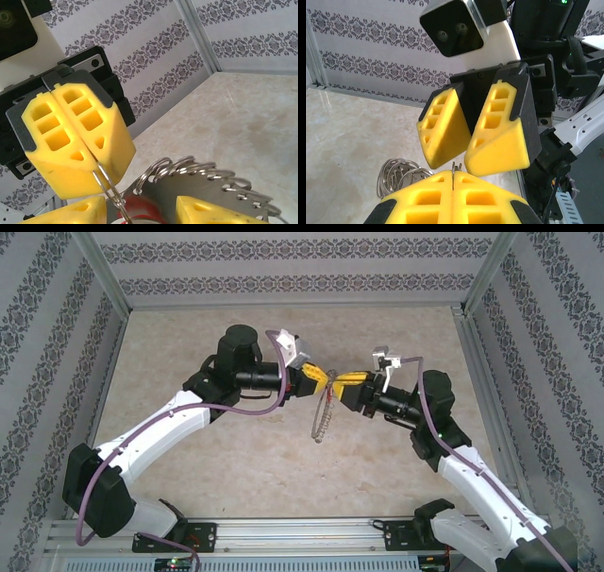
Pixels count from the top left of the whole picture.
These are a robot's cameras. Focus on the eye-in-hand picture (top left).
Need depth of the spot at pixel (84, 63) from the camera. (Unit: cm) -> 17
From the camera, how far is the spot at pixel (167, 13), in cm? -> 83
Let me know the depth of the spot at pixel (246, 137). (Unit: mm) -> 532
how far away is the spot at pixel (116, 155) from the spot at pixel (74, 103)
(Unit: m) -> 0.04
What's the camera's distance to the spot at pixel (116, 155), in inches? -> 4
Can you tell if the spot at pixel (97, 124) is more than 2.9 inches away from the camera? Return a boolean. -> True
